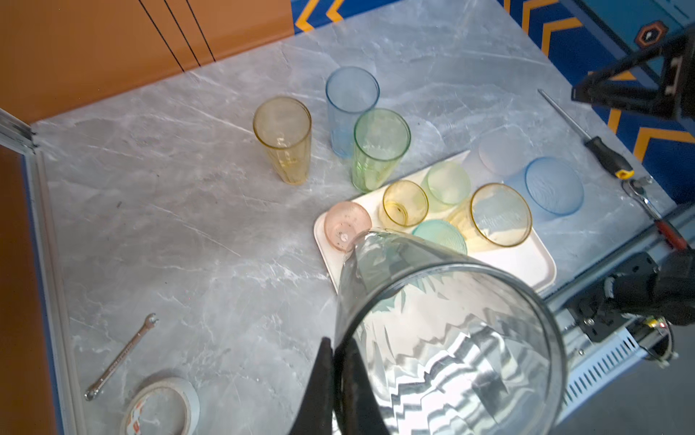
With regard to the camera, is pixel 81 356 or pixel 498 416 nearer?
pixel 498 416

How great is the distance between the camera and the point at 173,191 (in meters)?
0.458

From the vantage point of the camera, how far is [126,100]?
0.511 m

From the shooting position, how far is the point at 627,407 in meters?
0.390

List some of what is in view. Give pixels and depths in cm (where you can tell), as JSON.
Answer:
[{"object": "small silver spanner", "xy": [120, 355], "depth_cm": 37.5}, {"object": "tilted smoke-grey translucent tumbler", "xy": [443, 331]}]

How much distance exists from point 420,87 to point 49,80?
29.28 inches

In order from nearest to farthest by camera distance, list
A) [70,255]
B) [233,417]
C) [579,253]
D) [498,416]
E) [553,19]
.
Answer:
[498,416] < [233,417] < [70,255] < [579,253] < [553,19]

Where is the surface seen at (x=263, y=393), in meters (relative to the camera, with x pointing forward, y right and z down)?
(0.373, -0.115, 0.257)

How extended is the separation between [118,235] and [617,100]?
70.6 cm

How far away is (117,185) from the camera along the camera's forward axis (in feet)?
1.498

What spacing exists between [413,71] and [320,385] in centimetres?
64.2

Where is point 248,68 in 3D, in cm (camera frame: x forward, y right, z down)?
(55.1, -20.3, -30.4)

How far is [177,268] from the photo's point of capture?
0.419 meters

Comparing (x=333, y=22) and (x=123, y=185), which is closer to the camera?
(x=123, y=185)

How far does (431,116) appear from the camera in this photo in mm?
537

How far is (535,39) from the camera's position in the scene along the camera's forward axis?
674mm

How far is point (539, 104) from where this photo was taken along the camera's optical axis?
0.560 meters

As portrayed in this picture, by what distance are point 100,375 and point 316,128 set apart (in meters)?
0.527
